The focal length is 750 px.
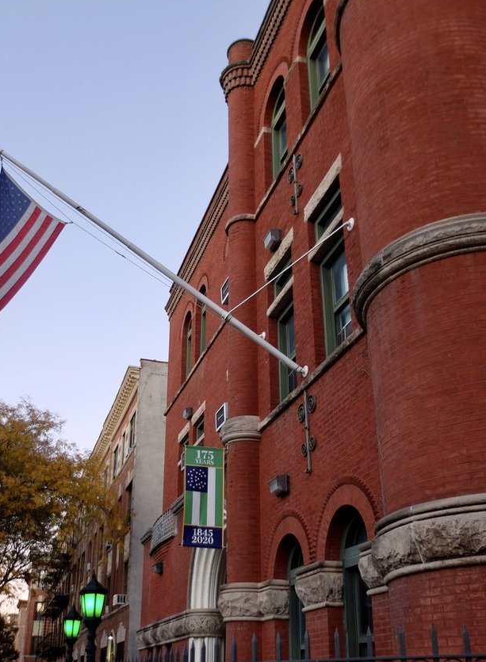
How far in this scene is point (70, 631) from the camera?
51.6 ft

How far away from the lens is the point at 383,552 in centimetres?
697

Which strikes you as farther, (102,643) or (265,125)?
(102,643)

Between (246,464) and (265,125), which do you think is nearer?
(246,464)

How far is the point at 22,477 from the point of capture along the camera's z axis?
86.2 feet

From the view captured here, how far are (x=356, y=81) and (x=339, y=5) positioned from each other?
1559 mm

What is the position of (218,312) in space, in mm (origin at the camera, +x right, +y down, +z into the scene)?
(-360, -264, 10921)

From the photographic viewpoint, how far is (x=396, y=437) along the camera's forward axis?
7.30 meters

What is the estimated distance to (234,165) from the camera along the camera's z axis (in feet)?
53.3

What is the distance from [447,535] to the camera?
6.38 m

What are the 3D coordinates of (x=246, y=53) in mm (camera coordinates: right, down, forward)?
(66, -6233, 17083)

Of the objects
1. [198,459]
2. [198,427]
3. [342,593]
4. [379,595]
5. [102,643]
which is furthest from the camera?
[102,643]

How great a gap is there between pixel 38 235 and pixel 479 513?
792 centimetres

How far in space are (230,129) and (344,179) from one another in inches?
252

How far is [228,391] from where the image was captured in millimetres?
14345

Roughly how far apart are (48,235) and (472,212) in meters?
6.56

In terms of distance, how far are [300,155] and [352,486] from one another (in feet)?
20.8

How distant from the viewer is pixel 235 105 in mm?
16820

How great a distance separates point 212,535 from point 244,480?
42.7 inches

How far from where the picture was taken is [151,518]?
2869 centimetres

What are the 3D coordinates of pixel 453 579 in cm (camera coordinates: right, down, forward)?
(179, 211, 632)

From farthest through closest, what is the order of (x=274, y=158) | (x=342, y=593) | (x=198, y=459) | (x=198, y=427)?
(x=198, y=427) → (x=274, y=158) → (x=198, y=459) → (x=342, y=593)
